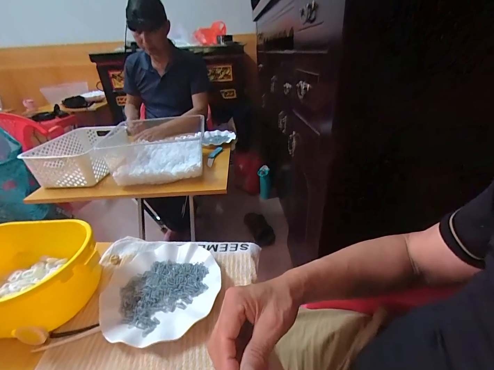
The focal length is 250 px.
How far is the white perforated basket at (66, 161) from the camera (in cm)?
85.3
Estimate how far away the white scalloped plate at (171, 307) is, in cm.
41.1
